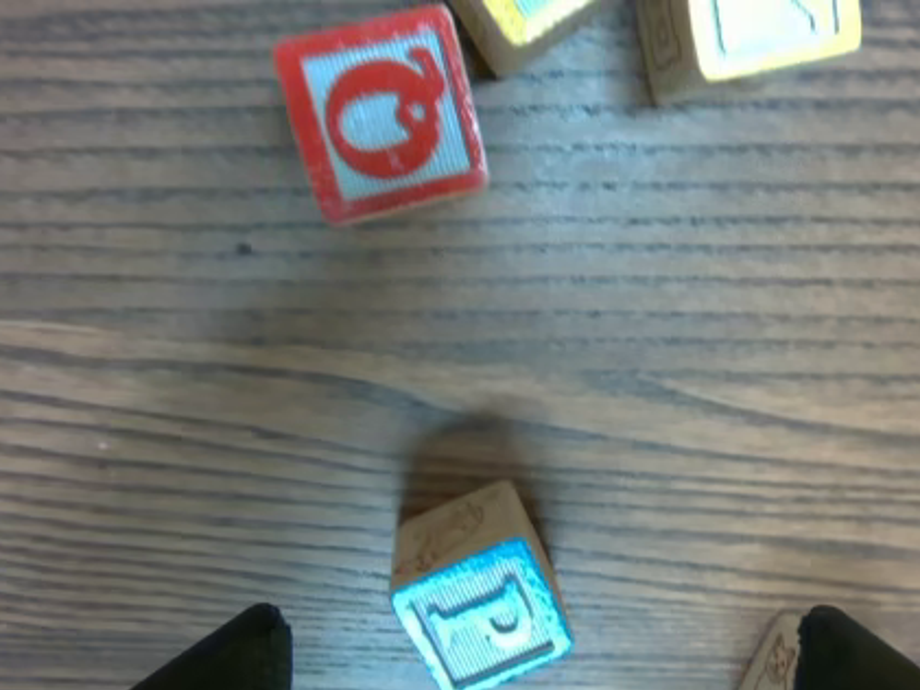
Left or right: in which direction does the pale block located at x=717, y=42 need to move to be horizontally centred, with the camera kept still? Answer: left
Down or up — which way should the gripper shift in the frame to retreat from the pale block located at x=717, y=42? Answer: down
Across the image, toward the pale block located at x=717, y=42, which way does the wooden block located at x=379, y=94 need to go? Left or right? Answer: right
